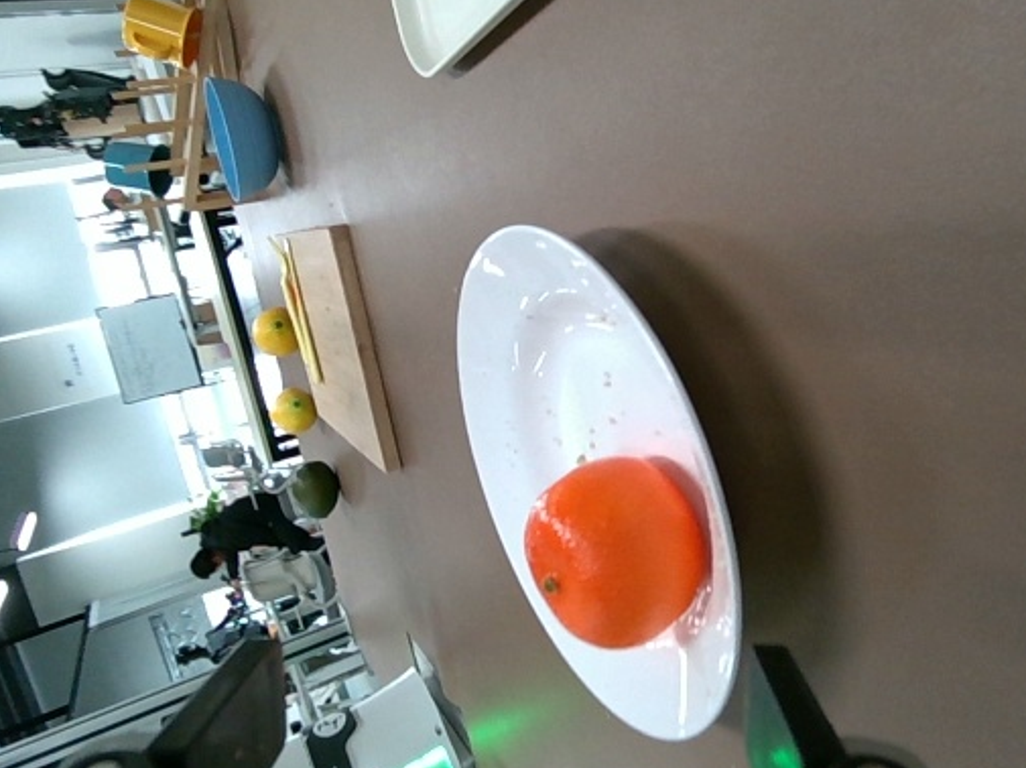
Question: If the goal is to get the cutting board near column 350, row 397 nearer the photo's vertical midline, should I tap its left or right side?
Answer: Left.

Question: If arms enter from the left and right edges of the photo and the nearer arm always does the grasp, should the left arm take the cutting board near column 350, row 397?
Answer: Yes.

